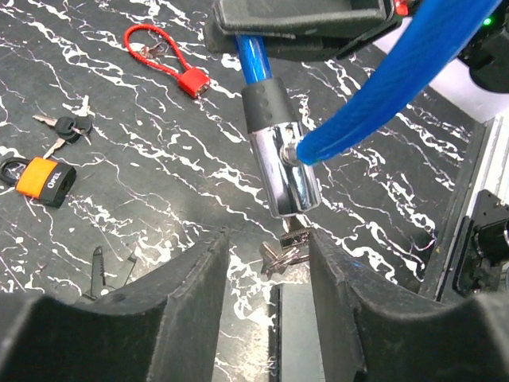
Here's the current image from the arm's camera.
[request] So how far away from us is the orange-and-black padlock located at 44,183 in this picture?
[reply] About 36.1 centimeters.
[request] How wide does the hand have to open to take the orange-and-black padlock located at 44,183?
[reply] Probably around 4.3 centimeters.
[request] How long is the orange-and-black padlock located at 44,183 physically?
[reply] It measures roughly 7.5 centimeters.
